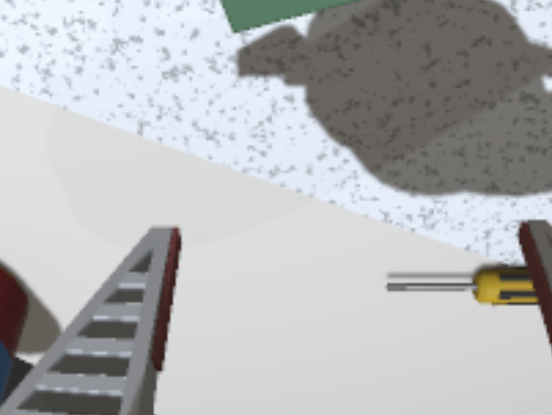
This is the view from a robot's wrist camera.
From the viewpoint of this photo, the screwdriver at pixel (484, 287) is 0.312 m away.
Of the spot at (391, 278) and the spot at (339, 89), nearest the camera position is the spot at (339, 89).
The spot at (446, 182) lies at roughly 0.282 m from the camera.
